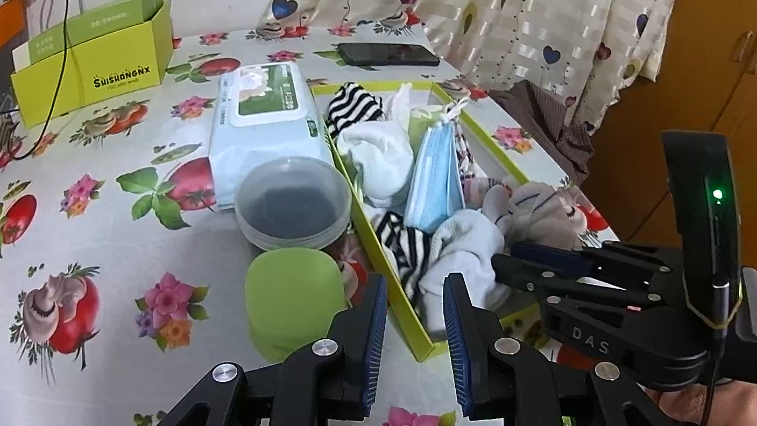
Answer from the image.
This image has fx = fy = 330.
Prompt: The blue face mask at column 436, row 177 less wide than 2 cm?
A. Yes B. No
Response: B

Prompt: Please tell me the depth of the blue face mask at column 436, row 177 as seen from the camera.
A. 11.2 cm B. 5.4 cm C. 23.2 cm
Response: C

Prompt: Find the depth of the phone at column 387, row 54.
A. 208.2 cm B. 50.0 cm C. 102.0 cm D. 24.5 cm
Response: B

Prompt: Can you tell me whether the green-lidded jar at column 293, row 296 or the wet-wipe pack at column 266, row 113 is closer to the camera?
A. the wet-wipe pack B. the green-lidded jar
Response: B

